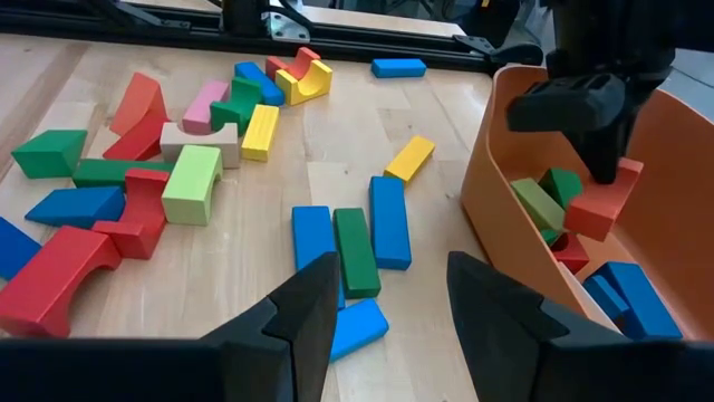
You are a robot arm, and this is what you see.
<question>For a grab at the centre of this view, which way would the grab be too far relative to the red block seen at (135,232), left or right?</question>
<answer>right</answer>
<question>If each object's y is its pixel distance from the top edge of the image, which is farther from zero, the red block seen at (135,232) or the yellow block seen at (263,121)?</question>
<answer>the red block</answer>
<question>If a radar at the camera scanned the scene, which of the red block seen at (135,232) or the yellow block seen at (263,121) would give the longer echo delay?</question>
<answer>the yellow block</answer>
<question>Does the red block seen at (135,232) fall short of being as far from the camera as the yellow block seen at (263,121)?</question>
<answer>yes</answer>
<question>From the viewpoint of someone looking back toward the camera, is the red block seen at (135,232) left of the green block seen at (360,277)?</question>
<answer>no</answer>
